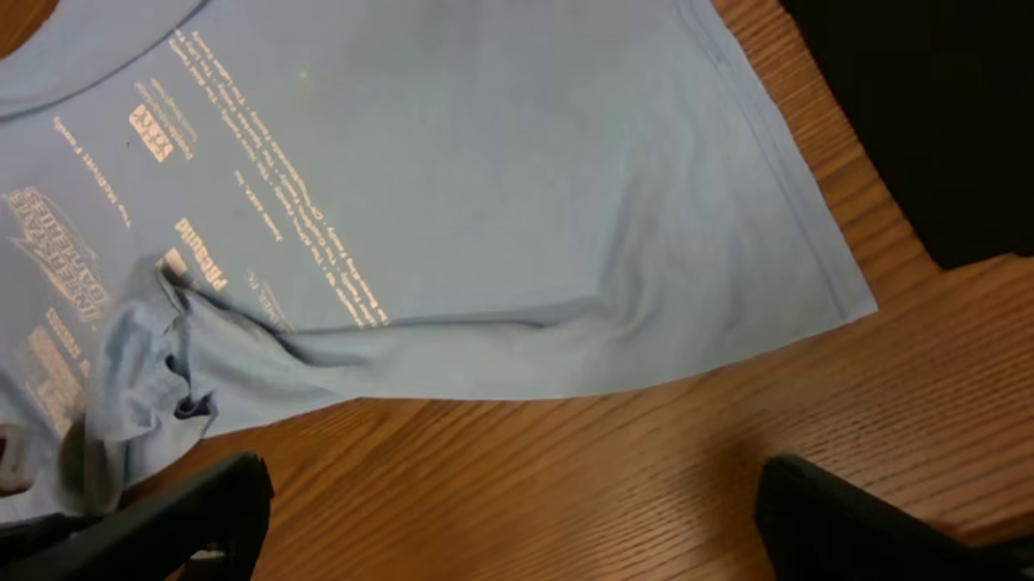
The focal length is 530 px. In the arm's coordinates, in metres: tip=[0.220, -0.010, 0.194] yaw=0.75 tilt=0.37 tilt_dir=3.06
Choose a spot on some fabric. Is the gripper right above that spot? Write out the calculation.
Fabric: at (469, 199)
Going straight down, the gripper lands at: (607, 297)
Offset right in the picture ~ -0.080 m
Offset up in the picture ~ 0.053 m
Picture right, in the arm's axes = (cos(yaw), sin(yaw)) = (cos(0.75), sin(0.75)) = (0.732, 0.682)
Picture up, in the arm's axes = (-sin(yaw), cos(yaw)) = (-0.682, 0.732)
Move = offset right * picture right + offset up * picture up = -0.080 * (0.732, 0.682) + 0.053 * (-0.682, 0.732) = (-0.095, -0.016) m
Goal = tip + move = (0.220, -0.010) + (-0.095, -0.016) = (0.125, -0.026) m
Length of the move = sqrt((-0.095)**2 + (-0.016)**2) = 0.096 m
Lined up (within 0.02 m)? 0.096 >= 0.02, so no
